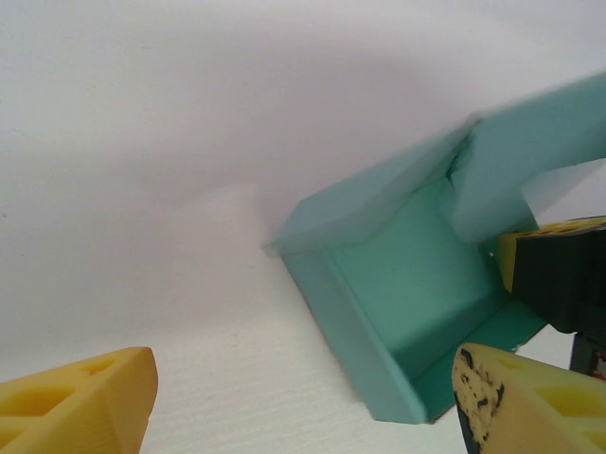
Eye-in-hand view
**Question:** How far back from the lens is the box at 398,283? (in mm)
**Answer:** Somewhere near 230mm.

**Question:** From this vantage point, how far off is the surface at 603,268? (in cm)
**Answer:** Around 19cm.

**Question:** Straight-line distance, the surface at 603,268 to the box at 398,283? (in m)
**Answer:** Close to 0.10m.

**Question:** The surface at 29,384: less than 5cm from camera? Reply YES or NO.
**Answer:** NO

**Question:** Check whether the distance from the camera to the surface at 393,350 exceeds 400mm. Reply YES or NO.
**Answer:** NO

